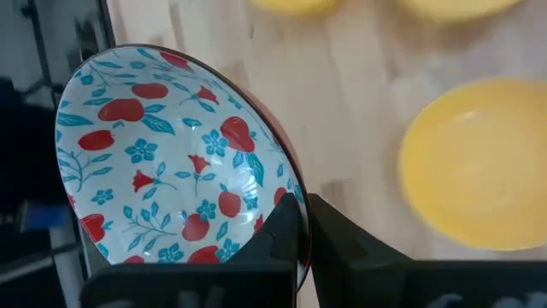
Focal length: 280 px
[INFO] 3D distance between the spot at (x=305, y=93) and the spot at (x=476, y=43): 15.3cm
[INFO] the bowl at pixel (x=248, y=194)/the spot at (x=405, y=22) closer to camera: the bowl at pixel (x=248, y=194)
